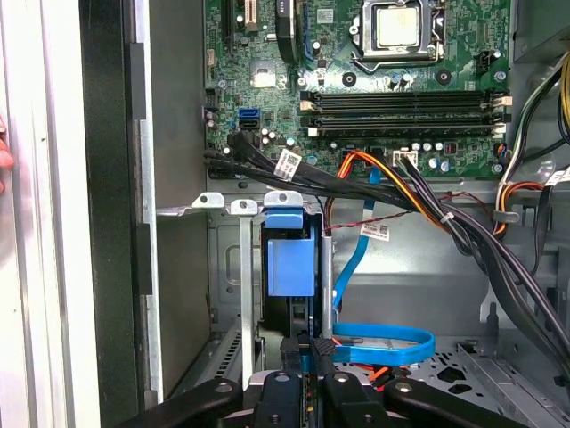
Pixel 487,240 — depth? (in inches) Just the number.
8.7

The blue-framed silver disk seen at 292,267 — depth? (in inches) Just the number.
6.4

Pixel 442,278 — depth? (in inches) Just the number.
12.3

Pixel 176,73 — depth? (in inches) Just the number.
9.1

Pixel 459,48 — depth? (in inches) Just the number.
11.0

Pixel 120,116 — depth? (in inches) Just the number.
5.7

